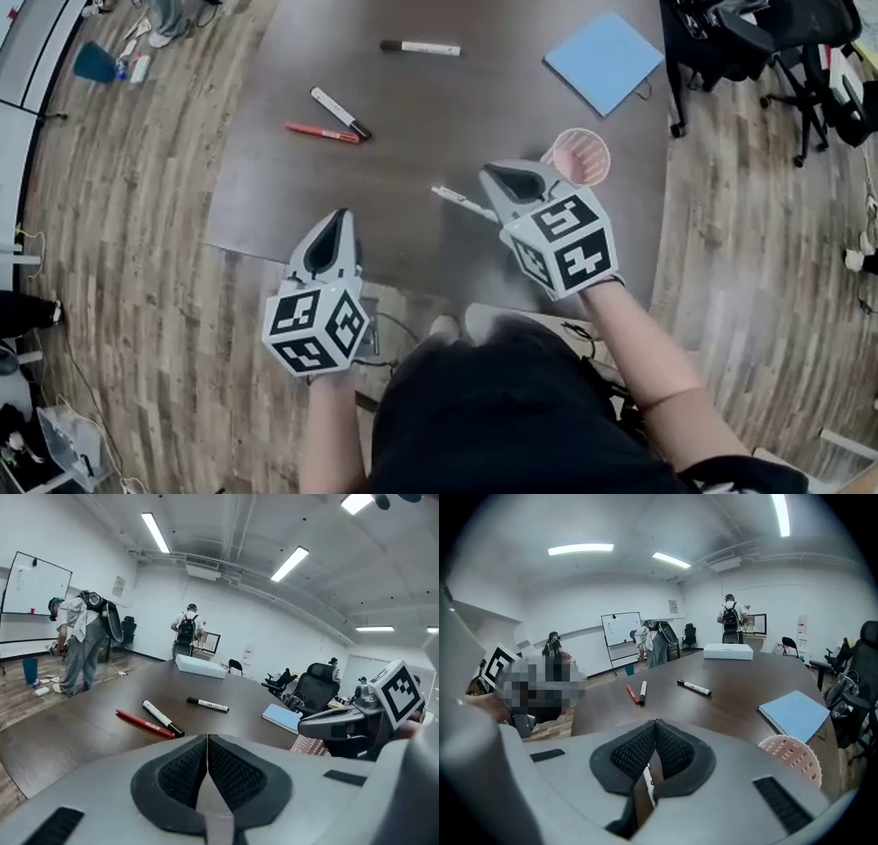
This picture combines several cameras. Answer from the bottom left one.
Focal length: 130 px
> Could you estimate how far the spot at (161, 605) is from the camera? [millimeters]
around 3686 millimeters
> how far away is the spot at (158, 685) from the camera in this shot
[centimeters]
around 46.5 centimeters
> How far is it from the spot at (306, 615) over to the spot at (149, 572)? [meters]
around 5.283 meters
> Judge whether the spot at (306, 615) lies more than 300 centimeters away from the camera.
yes
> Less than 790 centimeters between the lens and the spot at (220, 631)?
yes
